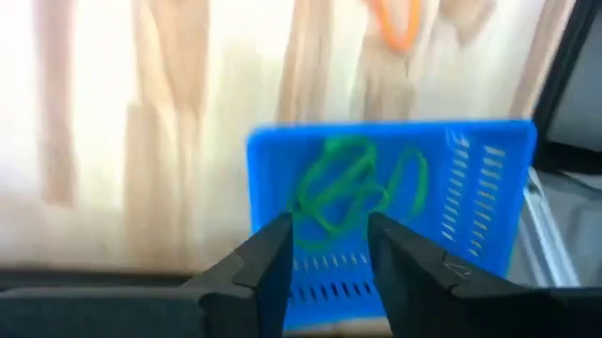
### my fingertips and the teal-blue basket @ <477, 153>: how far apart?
13.5 centimeters

